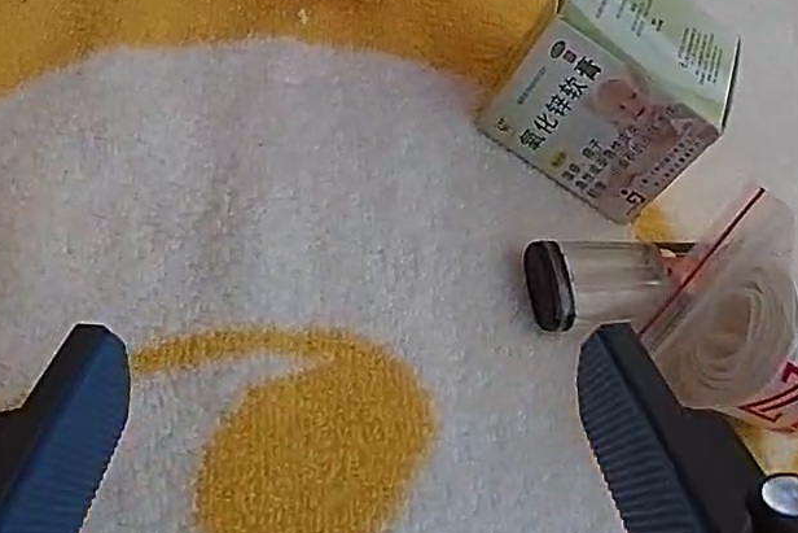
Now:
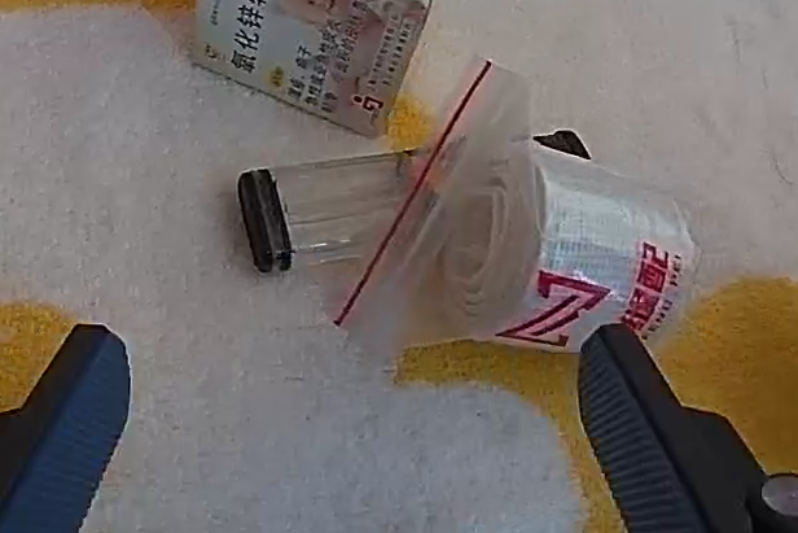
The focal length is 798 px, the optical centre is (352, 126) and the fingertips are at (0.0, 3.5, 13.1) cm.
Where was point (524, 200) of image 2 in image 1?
[781, 304]
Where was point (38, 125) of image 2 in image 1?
[346, 161]
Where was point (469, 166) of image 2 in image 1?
[736, 270]
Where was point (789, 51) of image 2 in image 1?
out of view
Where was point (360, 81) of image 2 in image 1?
[634, 178]
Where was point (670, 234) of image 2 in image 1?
out of view
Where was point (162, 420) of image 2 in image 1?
[461, 451]
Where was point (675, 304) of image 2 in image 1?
out of view
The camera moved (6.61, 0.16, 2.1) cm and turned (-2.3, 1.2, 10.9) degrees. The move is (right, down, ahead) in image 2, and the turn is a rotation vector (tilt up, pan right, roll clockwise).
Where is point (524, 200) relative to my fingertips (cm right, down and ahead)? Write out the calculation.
In image 1: (781, 304)
Lens distortion: too large to triangulate
Depth by eye ≈ 13.5 cm
Right of the camera = (x - centre x) · depth / focal length = (524 - 352) · 13.5 / 798 = 2.9 cm
Down from the camera = (y - centre y) · depth / focal length = (200 - 126) · 13.5 / 798 = 1.3 cm
Offset = (right, down, depth) - fingertips = (2.9, 1.3, 13.5) - (0.0, 3.5, 13.1) = (2.9, -2.2, 0.4) cm
Would the fingertips close on that exact spot? no
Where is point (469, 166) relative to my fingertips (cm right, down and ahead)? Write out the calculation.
In image 1: (736, 270)
Lens distortion: too large to triangulate
Depth by eye ≈ 14.5 cm
Right of the camera = (x - centre x) · depth / focal length = (469 - 352) · 14.5 / 798 = 2.1 cm
Down from the camera = (y - centre y) · depth / focal length = (166 - 126) · 14.5 / 798 = 0.7 cm
Offset = (right, down, depth) - fingertips = (2.1, 0.7, 14.5) - (0.0, 3.5, 13.1) = (2.1, -2.8, 1.4) cm
Would the fingertips close on that exact spot? no
